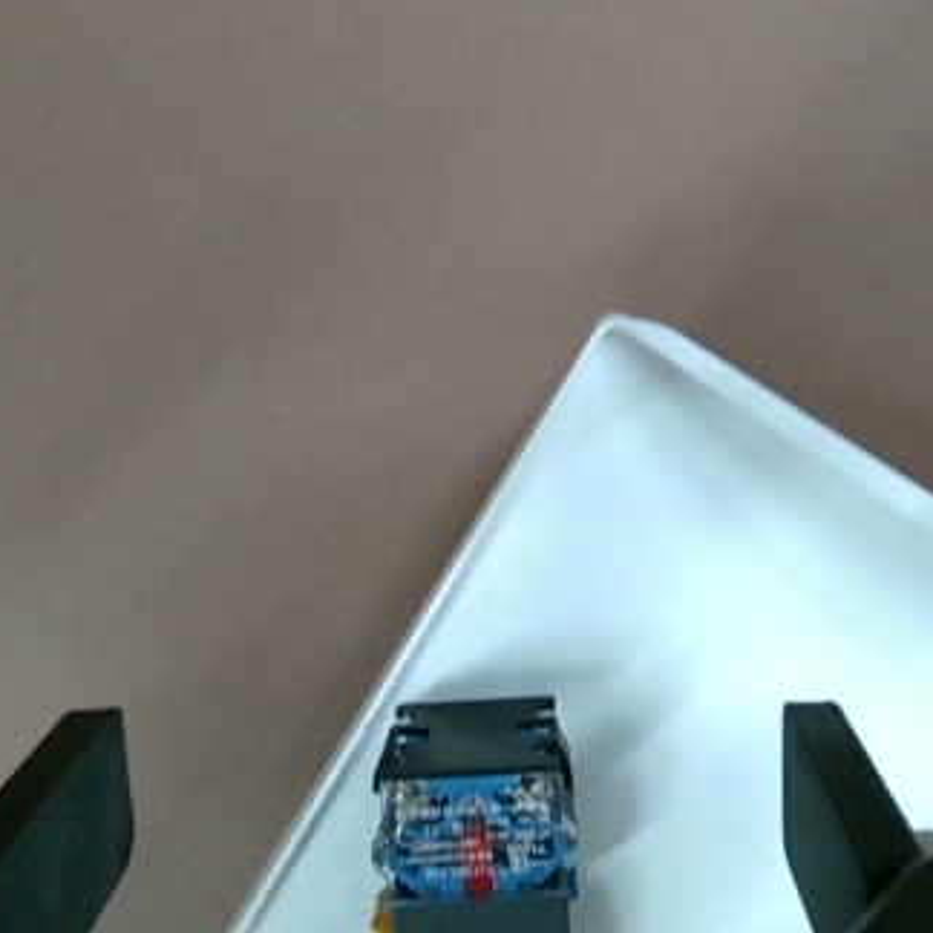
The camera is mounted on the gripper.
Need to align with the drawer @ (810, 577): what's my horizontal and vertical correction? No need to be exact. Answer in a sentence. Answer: Slide 7cm right and 0cm up.
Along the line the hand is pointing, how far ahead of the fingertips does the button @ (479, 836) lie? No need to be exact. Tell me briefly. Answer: 3cm along the approach axis.
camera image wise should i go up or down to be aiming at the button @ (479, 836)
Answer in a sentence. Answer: Shift down.
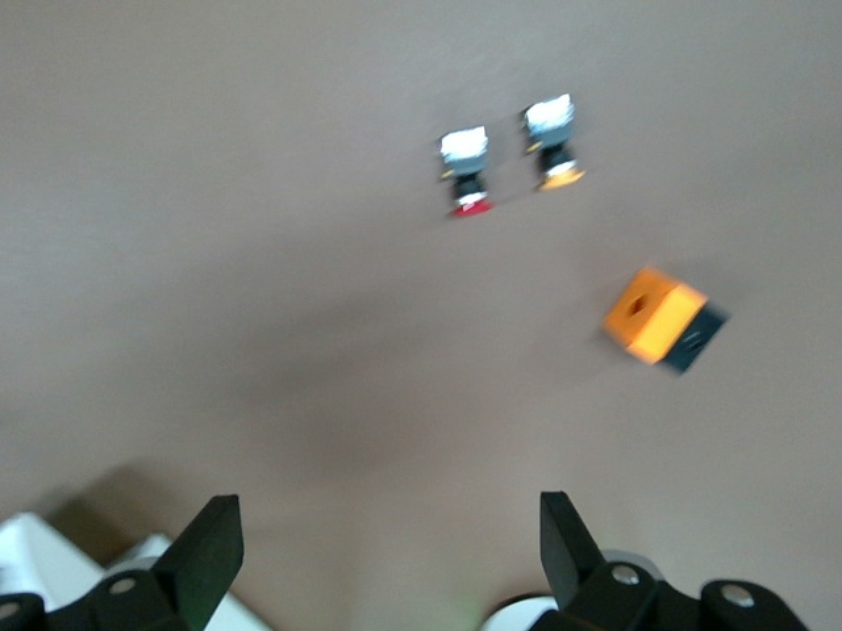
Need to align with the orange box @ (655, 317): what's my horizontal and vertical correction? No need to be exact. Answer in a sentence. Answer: Slide 23cm right and 2cm up.
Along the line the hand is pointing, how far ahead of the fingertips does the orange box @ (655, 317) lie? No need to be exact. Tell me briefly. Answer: 31cm along the approach axis.
